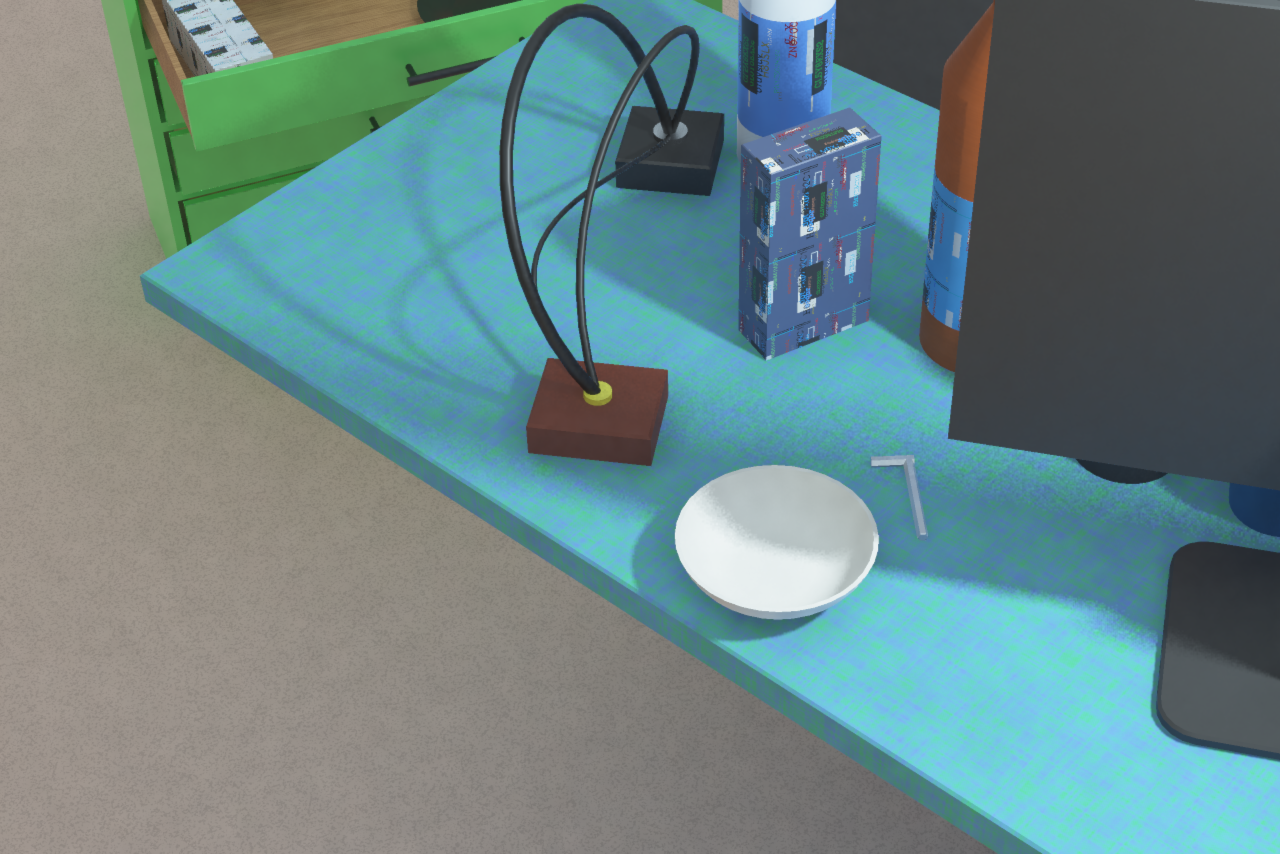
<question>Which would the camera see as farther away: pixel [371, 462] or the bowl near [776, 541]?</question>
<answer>Pixel [371, 462] is the more distant one.</answer>
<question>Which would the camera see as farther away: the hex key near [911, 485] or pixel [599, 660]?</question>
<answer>Pixel [599, 660] is the more distant one.</answer>
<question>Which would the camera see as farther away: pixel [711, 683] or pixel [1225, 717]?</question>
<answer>Pixel [711, 683] is the more distant one.</answer>
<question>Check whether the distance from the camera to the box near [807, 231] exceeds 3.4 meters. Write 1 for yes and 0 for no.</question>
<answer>0</answer>
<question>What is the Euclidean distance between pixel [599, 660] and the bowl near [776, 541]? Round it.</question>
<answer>My estimate is 1.0 meters.</answer>
